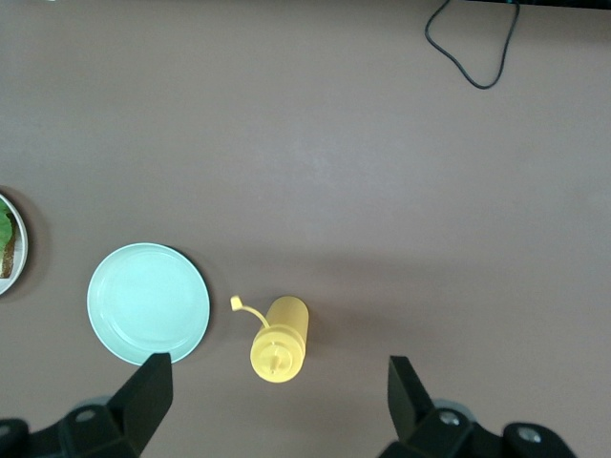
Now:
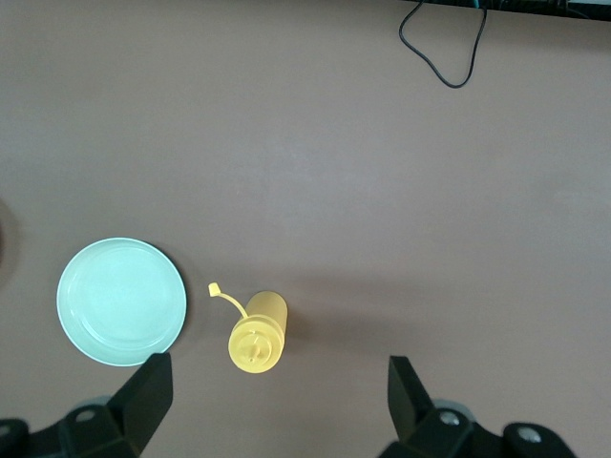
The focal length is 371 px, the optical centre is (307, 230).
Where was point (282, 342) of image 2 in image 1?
[303, 351]
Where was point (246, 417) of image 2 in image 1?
[268, 418]
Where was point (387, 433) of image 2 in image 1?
hidden
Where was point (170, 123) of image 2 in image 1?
[193, 129]
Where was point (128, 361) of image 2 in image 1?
hidden
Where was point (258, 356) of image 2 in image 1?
[279, 367]
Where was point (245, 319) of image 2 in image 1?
[266, 329]
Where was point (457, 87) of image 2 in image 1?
[486, 88]
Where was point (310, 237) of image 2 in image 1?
[332, 242]
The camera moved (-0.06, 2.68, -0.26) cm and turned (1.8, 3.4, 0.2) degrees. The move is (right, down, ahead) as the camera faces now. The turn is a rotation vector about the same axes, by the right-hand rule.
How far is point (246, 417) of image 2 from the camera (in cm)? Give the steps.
Match in image 1: (268, 418)
Lens distortion: small
With the camera's turn undone = (268, 418) rotated by (-1.8, -3.4, -0.2) degrees = (245, 435)
Disparity in y = 435 - 417 = 18 px
Pixels from centre = 435 - 230 = 205 px
Depth = (focal length · move down - pixels from centre · move ahead) / disparity = (371 · 2.68 - 205 · (-0.26)) / 18 = (994.28 - (-53.3)) / 18 = 1047.58 / 18 = 58.2 cm
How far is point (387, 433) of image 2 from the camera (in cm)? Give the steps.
Match in image 1: hidden, so can't triangulate
Depth by eye ≈ 58.9 cm
